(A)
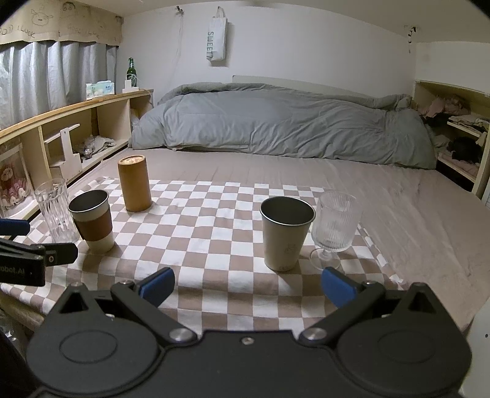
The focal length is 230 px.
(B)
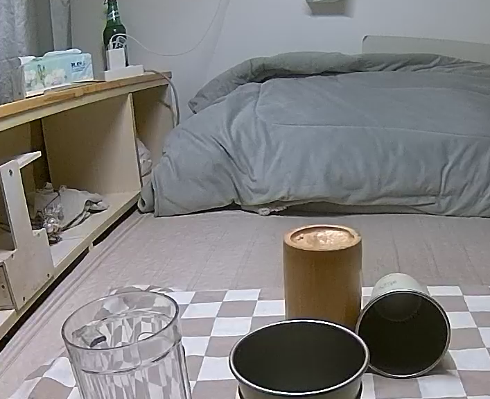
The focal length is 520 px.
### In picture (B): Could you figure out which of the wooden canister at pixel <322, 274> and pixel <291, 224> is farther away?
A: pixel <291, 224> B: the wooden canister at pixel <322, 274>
A

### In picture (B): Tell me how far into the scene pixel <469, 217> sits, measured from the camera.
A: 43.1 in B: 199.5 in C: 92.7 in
A

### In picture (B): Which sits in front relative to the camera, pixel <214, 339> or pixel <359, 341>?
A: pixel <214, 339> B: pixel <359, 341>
B

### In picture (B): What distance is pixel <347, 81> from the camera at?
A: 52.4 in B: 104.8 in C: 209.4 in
A

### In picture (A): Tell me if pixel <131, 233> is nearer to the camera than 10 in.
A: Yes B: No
B

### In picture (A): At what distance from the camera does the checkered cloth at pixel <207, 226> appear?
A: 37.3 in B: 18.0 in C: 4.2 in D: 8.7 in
B

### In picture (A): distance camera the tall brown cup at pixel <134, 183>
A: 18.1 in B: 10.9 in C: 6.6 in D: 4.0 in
A

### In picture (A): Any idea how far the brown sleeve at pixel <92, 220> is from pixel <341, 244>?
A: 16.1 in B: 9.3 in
A

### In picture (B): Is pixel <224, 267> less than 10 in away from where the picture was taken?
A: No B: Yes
A

